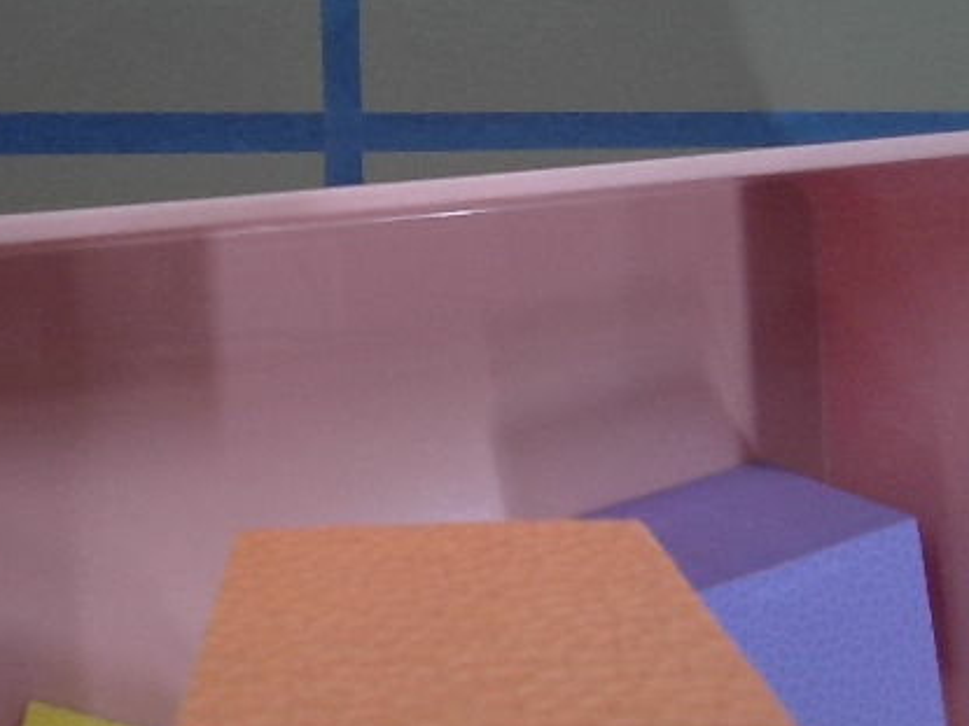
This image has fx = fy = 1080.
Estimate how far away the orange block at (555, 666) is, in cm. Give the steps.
Physical span ≈ 4.7 cm
Edge pixels: (197, 666), (750, 666)
Apparent span = 750 - 197 = 553 px
Depth = focal length × physical span / apparent span = 1080 × 4.7 / 553 = 9.2 cm
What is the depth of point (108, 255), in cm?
25.9
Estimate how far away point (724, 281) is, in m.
0.298
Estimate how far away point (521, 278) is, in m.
0.284
